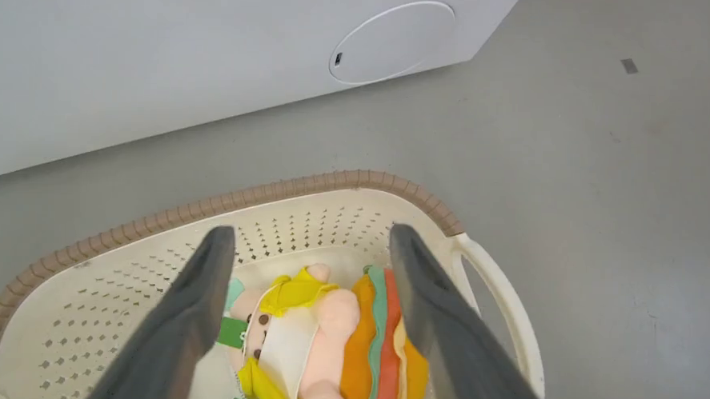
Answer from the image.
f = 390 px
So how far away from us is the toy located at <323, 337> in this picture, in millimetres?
Around 286 millimetres.

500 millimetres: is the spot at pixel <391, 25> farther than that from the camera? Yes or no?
no

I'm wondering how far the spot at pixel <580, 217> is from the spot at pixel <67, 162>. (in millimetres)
Straight line: 538 millimetres.

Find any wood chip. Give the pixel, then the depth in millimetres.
I can't see the wood chip here.

